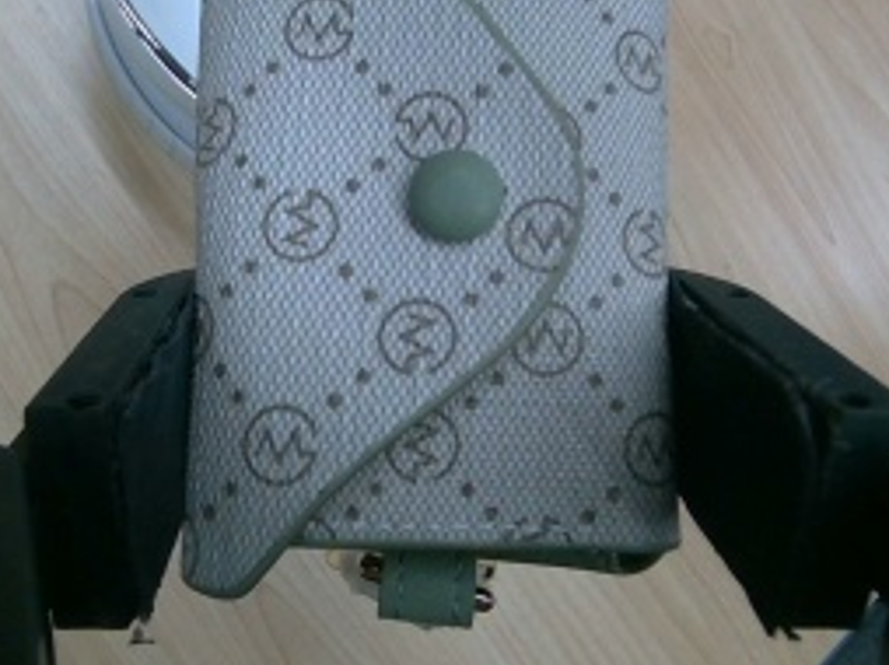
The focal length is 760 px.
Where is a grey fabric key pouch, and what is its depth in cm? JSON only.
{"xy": [432, 386], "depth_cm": 8.1}
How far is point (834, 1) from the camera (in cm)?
34.9
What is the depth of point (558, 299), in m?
0.08
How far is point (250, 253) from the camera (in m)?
0.08
